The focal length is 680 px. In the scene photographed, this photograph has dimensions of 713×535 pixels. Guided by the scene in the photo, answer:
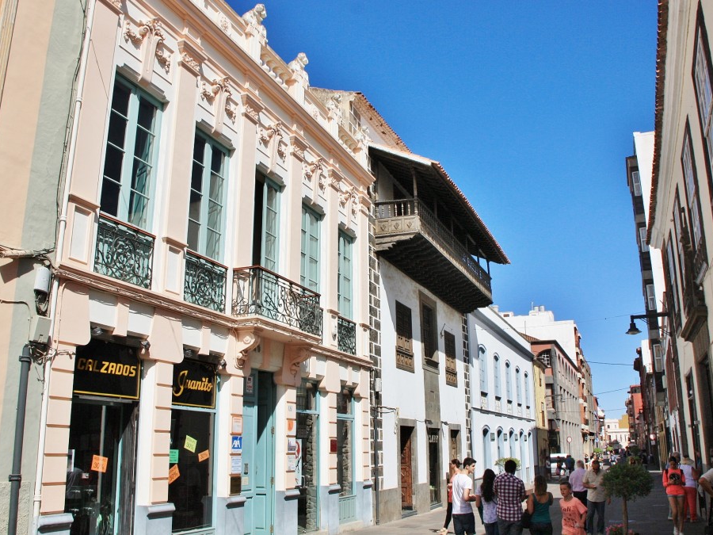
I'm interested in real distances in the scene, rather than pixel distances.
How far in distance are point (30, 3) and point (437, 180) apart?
1406cm

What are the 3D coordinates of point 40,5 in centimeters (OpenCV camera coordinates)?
(-403, -335, 875)

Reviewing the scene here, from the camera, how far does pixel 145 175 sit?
1044 centimetres

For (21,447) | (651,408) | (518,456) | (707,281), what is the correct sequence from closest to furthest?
(21,447) < (707,281) < (518,456) < (651,408)

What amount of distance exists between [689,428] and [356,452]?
33.9ft

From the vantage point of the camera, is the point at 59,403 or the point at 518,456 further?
the point at 518,456

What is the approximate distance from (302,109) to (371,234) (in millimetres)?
4943

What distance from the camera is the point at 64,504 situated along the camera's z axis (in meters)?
8.19

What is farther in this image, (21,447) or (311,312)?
(311,312)

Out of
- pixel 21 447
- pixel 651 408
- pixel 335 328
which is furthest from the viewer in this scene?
pixel 651 408

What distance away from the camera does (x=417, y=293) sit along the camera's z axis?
72.6ft

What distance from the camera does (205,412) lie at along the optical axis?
11.1 metres

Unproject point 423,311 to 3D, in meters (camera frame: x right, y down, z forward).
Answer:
(2.22, 1.44, 22.59)

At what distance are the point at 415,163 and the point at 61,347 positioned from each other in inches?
522

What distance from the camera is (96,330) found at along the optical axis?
8974 millimetres

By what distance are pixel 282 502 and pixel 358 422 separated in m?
4.21

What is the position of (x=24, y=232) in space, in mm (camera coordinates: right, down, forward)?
(-3922, -412, 8089)

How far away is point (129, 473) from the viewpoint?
9440mm

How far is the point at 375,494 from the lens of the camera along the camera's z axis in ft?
55.2

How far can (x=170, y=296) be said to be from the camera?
1015cm

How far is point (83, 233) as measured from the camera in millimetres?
8889

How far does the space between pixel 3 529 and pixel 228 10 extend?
9494mm
